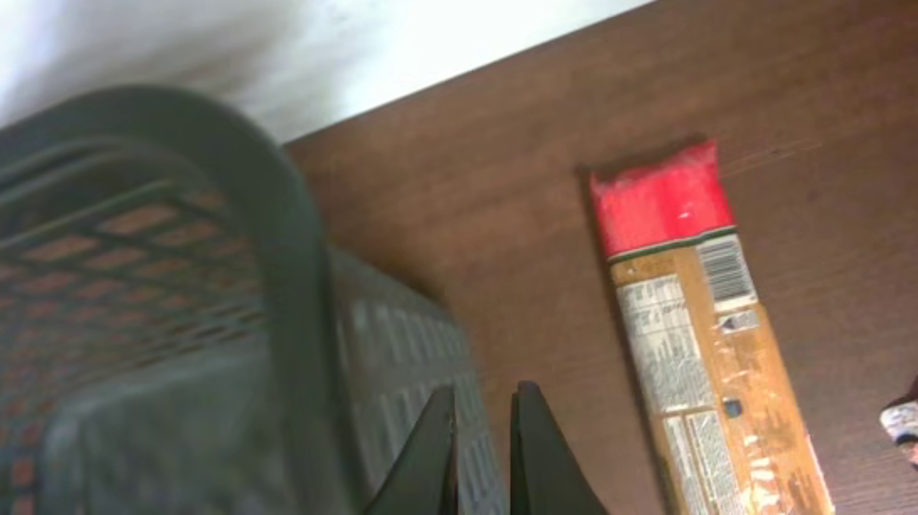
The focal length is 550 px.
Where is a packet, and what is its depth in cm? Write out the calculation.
Pixel: (740, 470)
Endpoints: (637, 368), (769, 327)
Size in the image = sqrt((769 - 637)^2 + (368 - 327)^2) = 138 px
Actual size ≈ 8.4 cm
Depth = focal length * actual size / size in the image = 550 * 8.4 / 138 = 33.5 cm
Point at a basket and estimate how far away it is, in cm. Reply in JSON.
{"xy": [204, 366], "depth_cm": 41.3}
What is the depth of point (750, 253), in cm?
36.3
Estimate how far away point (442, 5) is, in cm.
35.5
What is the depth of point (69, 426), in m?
0.43
